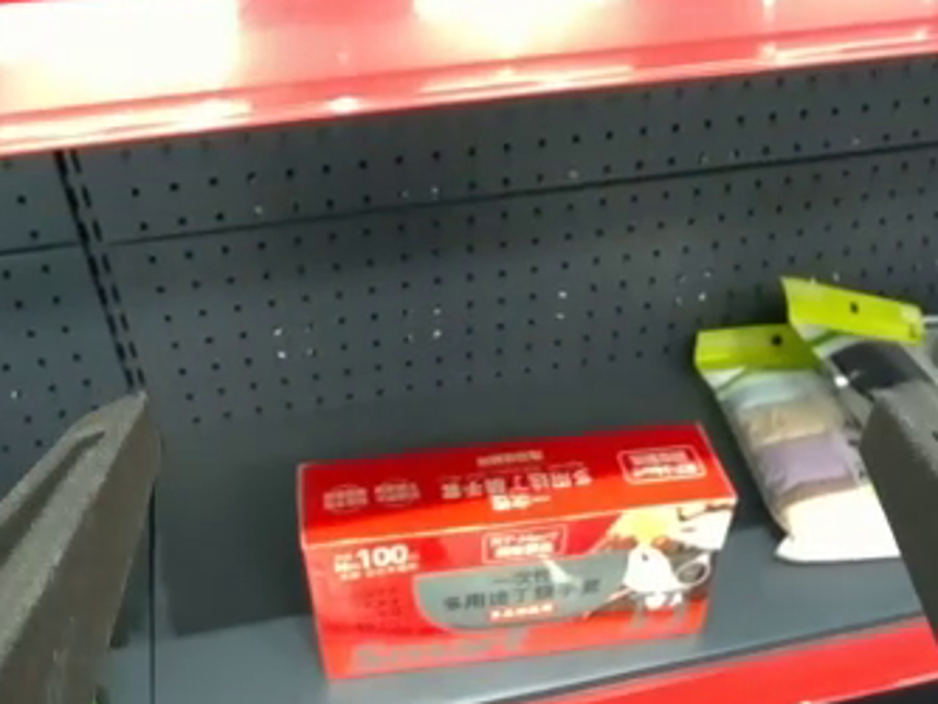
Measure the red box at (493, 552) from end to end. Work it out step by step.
True size ≈ 23.3 cm
Edges: (307, 572), (725, 528)
Apparent size = sqrt((725 - 307)^2 + (572 - 528)^2) = 420 px
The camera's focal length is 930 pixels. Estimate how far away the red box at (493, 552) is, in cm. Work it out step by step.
Depth = focal length * true size / apparent size = 930 * 23.3 / 420 = 51.6 cm
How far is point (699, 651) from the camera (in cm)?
57.5
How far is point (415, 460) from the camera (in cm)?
53.7
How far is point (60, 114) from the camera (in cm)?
25.0
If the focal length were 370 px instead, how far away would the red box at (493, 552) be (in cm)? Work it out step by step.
Depth = focal length * true size / apparent size = 370 * 23.3 / 420 = 20.5 cm
